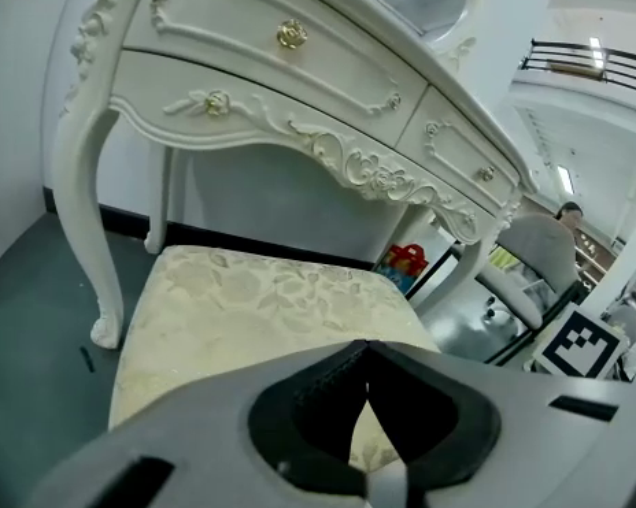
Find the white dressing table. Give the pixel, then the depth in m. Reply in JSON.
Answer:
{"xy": [267, 58], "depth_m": 0.173}

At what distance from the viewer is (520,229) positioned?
0.696 metres

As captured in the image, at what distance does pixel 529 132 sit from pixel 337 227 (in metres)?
4.361

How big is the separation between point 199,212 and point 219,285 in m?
0.644

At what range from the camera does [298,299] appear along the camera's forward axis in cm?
22.4

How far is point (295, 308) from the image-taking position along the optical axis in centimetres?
21.2

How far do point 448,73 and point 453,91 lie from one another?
1.29 inches

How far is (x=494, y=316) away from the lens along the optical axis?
1260mm

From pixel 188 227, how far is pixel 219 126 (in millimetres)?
643

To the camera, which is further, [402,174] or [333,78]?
[402,174]

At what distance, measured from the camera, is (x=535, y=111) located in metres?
1.648

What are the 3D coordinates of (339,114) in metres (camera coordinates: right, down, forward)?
(0.021, -0.184, 0.238)

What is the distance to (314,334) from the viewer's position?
194 millimetres

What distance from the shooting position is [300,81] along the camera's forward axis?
201 mm

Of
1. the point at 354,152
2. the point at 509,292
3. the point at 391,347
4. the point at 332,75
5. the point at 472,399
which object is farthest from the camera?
the point at 509,292

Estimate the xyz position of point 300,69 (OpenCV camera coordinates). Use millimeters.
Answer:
(-30, -210, 190)

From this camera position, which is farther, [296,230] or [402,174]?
[296,230]

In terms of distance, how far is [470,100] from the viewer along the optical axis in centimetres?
21.9
